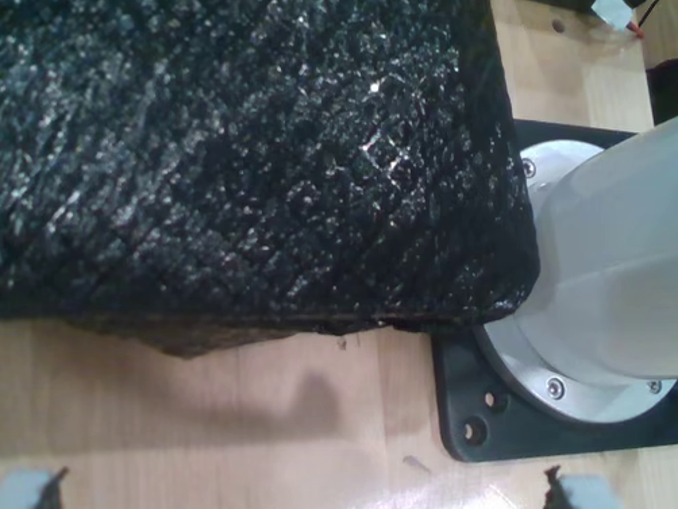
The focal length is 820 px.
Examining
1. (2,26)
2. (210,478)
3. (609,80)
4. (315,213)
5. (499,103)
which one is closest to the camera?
(2,26)

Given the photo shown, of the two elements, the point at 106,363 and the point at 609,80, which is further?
the point at 609,80

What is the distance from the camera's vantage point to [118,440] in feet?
0.88

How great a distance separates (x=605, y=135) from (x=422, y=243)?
0.20 m

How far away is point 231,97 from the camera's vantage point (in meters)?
0.20

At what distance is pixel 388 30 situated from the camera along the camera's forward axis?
232 millimetres

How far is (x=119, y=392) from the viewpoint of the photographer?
272 mm

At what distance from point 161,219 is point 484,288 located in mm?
92

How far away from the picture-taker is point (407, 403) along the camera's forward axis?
12.55 inches

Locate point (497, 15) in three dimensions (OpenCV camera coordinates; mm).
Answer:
(73, -110, 387)

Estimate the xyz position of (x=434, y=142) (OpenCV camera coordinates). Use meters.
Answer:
(0.026, -0.031, 0.230)

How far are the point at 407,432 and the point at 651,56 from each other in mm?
1419

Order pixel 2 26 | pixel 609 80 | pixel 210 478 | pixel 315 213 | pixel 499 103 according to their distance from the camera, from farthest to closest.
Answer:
pixel 609 80
pixel 210 478
pixel 499 103
pixel 315 213
pixel 2 26

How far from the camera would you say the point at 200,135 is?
19.9 centimetres

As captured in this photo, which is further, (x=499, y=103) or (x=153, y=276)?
(x=499, y=103)

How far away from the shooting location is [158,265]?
0.624 ft

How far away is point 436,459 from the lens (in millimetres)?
319

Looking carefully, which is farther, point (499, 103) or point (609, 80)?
point (609, 80)

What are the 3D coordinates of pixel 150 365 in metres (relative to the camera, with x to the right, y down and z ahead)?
(-0.064, 0.038, 0.279)

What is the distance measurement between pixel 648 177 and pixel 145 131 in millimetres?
170

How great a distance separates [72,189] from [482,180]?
115 mm

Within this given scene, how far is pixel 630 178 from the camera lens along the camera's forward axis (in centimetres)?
28.6

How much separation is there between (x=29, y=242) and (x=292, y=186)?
0.06 metres
